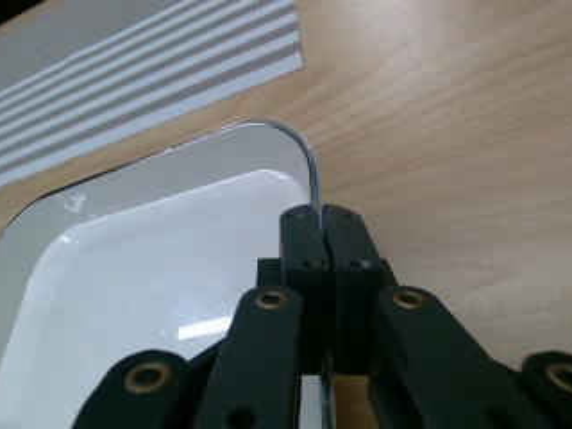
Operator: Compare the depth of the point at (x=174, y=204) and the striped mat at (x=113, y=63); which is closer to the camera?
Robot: the point at (x=174, y=204)
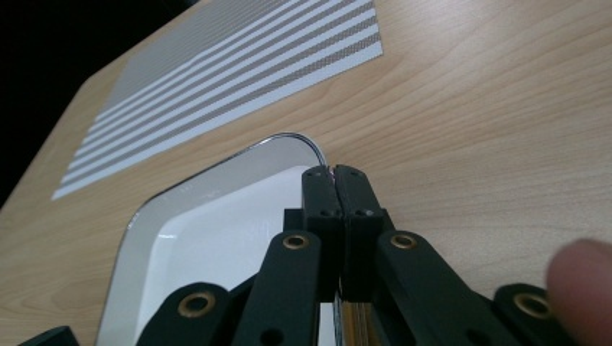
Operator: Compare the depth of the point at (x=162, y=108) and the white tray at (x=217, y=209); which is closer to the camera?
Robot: the white tray at (x=217, y=209)
